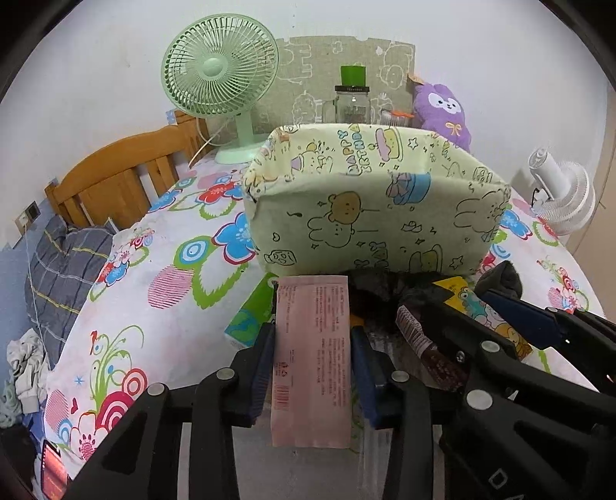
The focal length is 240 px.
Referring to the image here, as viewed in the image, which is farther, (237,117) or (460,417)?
(237,117)

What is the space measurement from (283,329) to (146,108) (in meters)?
0.774

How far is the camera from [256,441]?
0.384ft

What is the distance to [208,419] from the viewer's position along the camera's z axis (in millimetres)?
54

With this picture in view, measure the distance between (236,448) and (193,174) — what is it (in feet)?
1.632

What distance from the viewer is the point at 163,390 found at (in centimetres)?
6.3

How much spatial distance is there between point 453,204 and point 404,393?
5.02 inches

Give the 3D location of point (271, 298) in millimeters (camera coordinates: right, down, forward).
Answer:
(-24, 18, 145)

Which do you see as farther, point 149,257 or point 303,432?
point 149,257

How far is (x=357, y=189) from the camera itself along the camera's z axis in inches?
5.03

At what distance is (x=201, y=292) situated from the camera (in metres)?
0.205

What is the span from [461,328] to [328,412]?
70mm

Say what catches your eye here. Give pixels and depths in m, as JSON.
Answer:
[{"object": "flat pink packet", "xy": [311, 358], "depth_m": 0.109}, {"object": "green packet", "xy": [250, 312], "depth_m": 0.139}]

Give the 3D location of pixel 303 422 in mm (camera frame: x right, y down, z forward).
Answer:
(-3, 72, 95)

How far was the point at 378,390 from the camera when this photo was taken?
0.238 feet

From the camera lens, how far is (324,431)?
0.092 metres

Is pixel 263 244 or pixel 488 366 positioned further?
pixel 263 244

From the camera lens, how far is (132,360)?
0.505 feet
